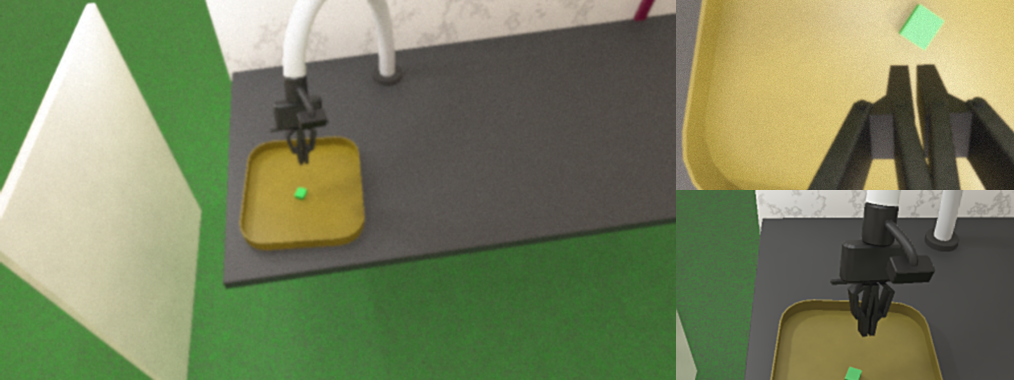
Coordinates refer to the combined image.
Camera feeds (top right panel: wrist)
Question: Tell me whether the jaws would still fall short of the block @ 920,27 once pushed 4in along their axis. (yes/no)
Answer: No

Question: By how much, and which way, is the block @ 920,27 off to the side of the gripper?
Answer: Just about 0.012m right.

